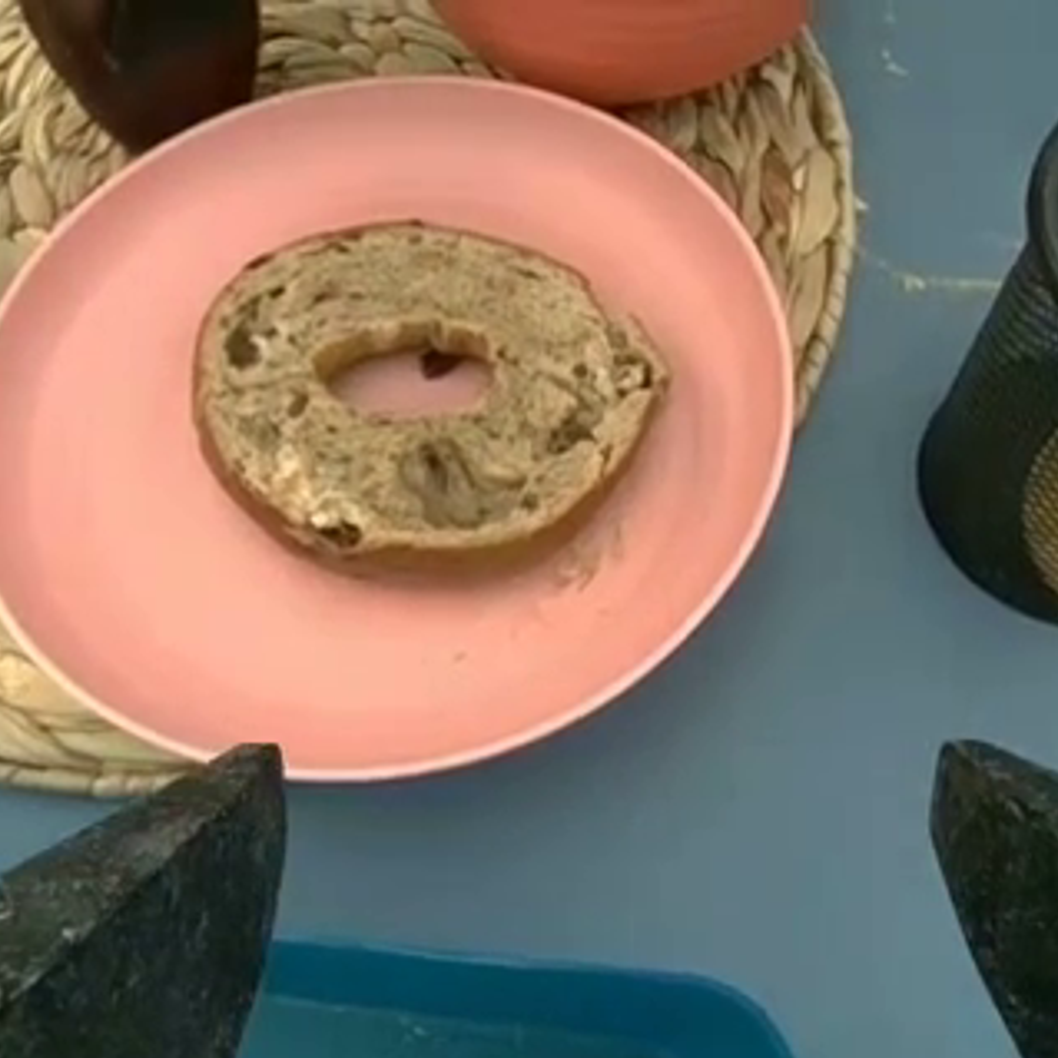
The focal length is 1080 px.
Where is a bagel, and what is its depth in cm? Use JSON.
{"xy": [456, 485], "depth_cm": 24.5}
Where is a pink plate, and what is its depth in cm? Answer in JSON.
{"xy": [207, 635], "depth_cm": 25.3}
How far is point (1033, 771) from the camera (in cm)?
9.6
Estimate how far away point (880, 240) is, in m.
0.314
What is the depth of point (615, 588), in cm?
24.9
